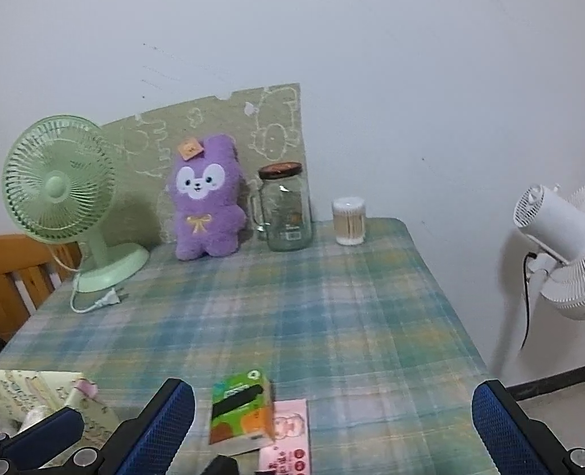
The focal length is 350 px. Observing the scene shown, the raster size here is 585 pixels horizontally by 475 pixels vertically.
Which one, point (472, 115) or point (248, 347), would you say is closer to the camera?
point (248, 347)

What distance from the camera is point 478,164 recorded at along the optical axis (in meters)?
0.637

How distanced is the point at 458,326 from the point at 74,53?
852 millimetres

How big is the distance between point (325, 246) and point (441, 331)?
0.928ft

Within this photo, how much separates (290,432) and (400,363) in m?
0.132

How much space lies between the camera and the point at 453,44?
1.800 feet

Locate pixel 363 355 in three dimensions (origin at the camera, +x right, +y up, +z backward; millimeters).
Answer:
(72, -120, -338)

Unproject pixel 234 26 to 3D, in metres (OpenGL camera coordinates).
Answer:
(-0.117, 0.393, -0.560)

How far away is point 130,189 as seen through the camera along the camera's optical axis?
68.6 centimetres

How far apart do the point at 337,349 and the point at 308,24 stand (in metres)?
0.549

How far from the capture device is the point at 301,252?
58.6cm

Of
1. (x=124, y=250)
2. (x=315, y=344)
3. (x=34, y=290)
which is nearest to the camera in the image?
(x=315, y=344)

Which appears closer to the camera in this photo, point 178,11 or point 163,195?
point 178,11

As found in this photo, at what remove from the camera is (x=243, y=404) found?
26.1 cm

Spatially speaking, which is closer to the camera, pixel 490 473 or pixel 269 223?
pixel 490 473

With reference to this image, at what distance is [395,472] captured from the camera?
210 millimetres

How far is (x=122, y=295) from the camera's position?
541 mm

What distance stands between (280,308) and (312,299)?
43mm

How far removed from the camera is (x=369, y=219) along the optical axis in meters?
0.683

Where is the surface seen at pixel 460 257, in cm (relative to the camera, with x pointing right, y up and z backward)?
(37.3, -3.7, -71.9)

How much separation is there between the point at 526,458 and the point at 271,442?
22.4 cm

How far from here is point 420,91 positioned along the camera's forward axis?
1.948 ft

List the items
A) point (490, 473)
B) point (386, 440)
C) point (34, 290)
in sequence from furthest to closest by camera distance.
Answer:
1. point (34, 290)
2. point (386, 440)
3. point (490, 473)
